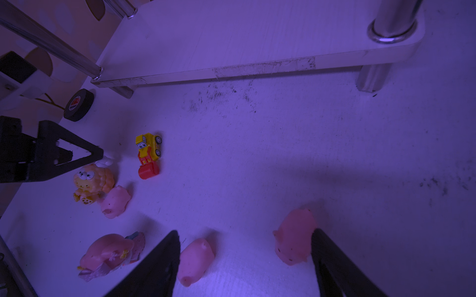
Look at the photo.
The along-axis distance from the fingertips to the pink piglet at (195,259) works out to 4 cm.
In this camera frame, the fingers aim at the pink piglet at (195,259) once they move down.
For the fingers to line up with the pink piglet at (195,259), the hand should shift 5 cm left.
